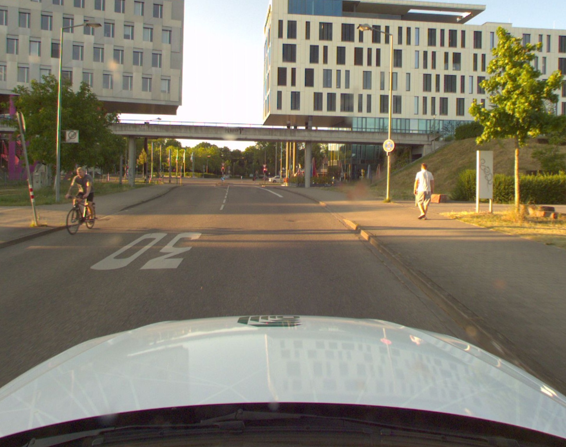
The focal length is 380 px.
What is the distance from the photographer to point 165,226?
11223mm

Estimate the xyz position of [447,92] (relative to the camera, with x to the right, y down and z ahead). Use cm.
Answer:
(2499, -1969, 5703)

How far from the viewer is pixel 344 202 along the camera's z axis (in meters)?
19.3

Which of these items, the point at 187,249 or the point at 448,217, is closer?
the point at 187,249

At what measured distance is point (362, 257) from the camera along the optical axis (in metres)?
7.15

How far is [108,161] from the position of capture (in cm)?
3179

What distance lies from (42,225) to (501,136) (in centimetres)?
1378

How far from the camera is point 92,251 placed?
7.70m

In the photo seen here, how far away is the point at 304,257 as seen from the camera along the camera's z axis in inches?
279

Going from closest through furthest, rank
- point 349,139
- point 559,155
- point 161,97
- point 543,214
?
point 543,214 → point 559,155 → point 349,139 → point 161,97

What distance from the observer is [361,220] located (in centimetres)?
1185

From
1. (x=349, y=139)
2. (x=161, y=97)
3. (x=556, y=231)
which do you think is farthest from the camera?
(x=161, y=97)

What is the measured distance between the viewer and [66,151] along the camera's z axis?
2203 cm

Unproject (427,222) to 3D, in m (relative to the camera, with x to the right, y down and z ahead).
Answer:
(4.12, -0.07, 11.21)

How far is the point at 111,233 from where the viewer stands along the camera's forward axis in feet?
33.2

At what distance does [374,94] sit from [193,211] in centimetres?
4677

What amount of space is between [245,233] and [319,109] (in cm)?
4827

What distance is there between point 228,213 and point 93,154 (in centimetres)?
1352

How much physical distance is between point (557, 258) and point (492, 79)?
731 centimetres

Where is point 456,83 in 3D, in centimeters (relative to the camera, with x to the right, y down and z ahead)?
(2632, -2101, 5697)

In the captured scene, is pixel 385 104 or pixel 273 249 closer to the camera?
pixel 273 249

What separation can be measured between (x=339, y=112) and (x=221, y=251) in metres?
51.2

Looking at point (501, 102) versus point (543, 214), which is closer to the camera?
point (501, 102)
